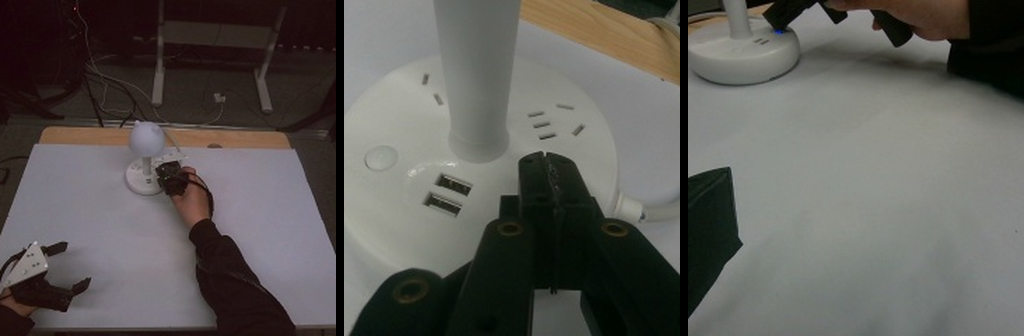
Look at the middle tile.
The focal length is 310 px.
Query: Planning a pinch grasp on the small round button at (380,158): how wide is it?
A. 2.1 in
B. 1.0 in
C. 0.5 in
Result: C
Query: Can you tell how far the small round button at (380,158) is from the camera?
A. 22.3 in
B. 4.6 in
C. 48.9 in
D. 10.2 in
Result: B
